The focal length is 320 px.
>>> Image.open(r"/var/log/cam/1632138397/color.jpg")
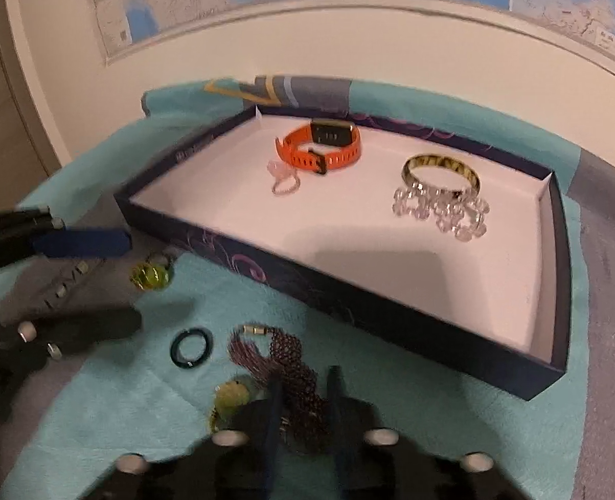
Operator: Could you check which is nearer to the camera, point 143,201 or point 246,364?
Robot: point 246,364
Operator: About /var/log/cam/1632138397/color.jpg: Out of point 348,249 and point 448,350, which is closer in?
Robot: point 448,350
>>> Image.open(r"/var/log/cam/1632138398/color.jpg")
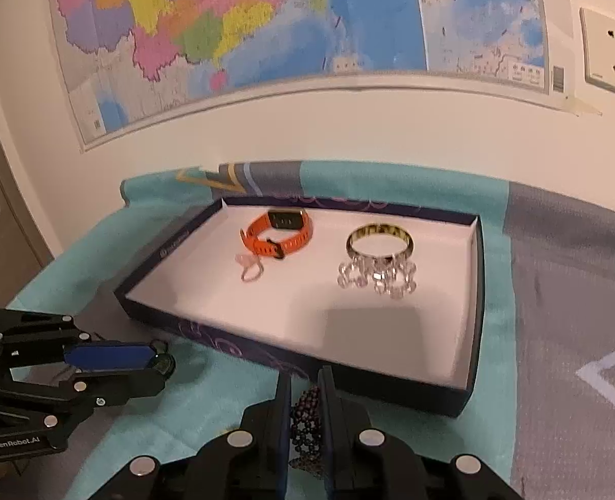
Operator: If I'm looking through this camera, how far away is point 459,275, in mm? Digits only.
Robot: 242
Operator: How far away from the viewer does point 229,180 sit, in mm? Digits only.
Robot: 461
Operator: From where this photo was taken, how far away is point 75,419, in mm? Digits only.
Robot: 102
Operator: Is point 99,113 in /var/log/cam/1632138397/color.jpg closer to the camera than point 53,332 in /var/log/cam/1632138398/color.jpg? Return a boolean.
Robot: False
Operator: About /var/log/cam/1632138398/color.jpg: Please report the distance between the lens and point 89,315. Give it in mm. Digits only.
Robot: 281
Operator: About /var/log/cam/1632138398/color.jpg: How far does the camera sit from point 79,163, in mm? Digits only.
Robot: 682
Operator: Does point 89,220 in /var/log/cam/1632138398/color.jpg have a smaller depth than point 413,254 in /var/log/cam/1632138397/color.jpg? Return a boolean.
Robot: False
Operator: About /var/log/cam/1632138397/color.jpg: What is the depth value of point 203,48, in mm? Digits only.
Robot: 407
